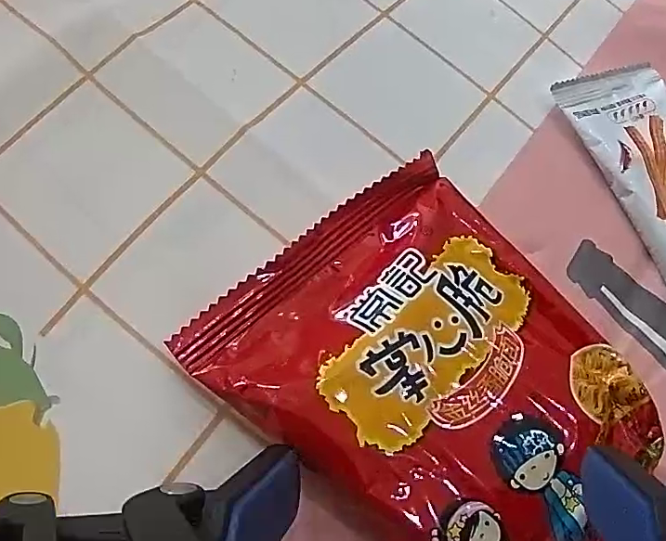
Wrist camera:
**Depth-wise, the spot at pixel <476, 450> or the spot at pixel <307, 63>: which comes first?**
the spot at pixel <476, 450>

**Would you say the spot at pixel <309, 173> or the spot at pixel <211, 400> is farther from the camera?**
the spot at pixel <309, 173>

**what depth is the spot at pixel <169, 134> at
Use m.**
0.202 meters

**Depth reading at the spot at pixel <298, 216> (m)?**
0.202 meters

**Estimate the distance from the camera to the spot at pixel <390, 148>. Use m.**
0.220 meters

